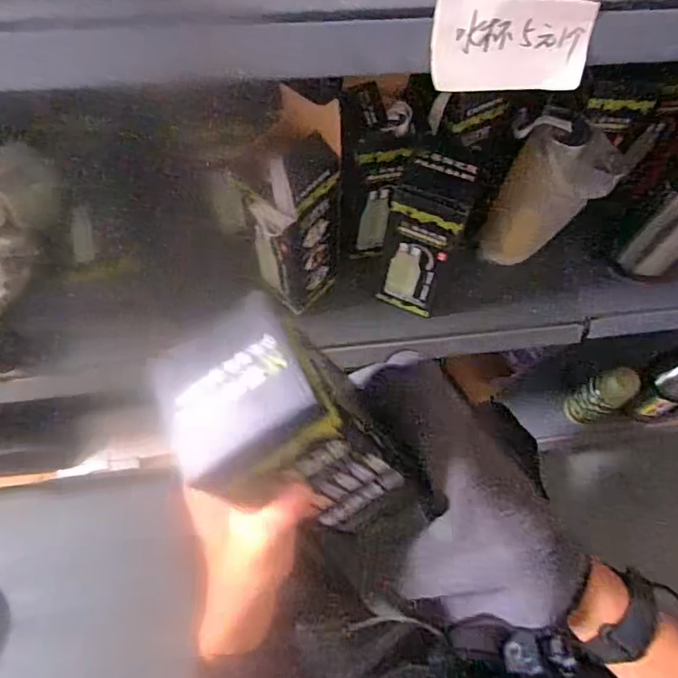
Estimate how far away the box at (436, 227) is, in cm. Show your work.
Edge pixels: (455, 144), (395, 307)
Physical size ≈ 18.9 cm
Size in pixels = √((455 − 395)² + (307 − 144)²) = 174 px
Focal length ≈ 550 px
Distance from the camera = focal length × physical size / size in pixels = 550 × 18.9 / 174 = 59.7 cm
